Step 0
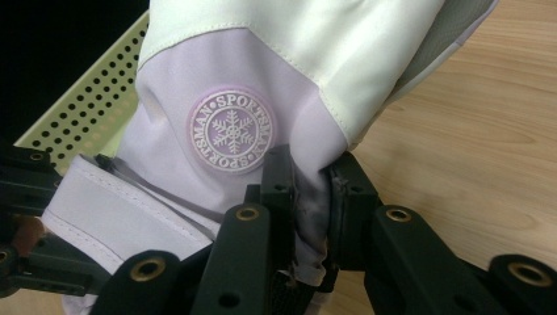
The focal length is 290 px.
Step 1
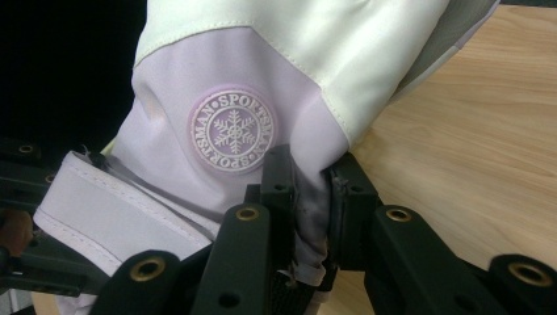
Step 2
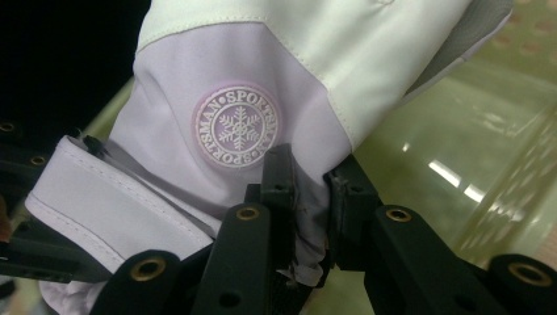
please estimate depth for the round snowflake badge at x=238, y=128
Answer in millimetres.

92 millimetres.

